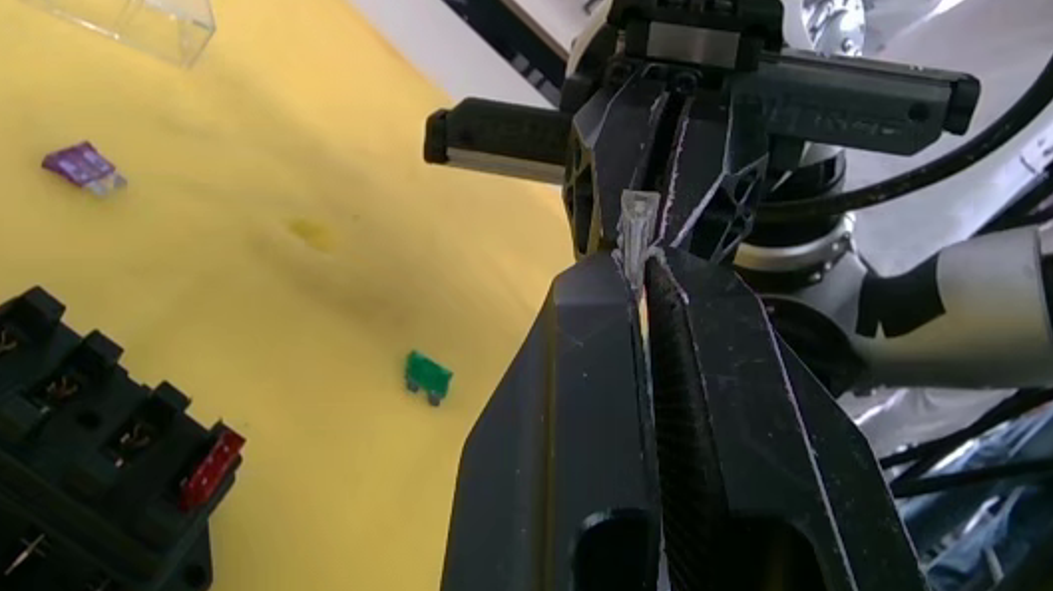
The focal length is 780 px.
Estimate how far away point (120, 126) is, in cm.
26.9
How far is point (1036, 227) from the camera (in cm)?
33.3
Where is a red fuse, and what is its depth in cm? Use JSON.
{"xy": [208, 478], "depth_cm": 15.7}
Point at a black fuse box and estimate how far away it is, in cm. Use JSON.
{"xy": [74, 484], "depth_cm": 14.6}
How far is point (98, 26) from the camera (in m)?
0.30
